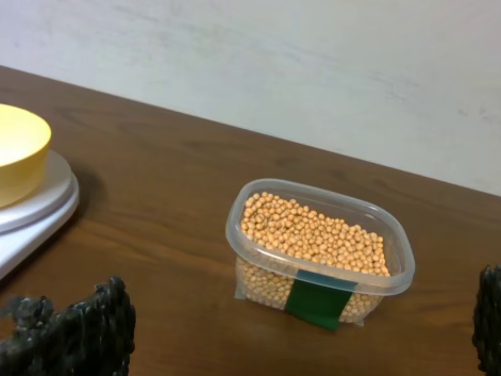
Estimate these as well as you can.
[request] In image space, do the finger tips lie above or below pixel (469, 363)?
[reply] above
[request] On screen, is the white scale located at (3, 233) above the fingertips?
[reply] yes
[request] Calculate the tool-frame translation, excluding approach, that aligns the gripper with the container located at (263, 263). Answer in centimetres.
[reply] 2.5 centimetres to the left; 8.3 centimetres down
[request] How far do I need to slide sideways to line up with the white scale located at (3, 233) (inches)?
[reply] 9.0 inches to the left
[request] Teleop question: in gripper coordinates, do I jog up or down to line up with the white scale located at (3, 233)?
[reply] down
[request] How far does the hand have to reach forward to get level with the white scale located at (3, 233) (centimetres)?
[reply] 15.3 centimetres
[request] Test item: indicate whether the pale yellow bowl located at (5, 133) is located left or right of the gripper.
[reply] left
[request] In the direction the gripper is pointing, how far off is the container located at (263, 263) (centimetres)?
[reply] 13.4 centimetres
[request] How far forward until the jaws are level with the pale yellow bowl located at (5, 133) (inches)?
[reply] 8.7 inches
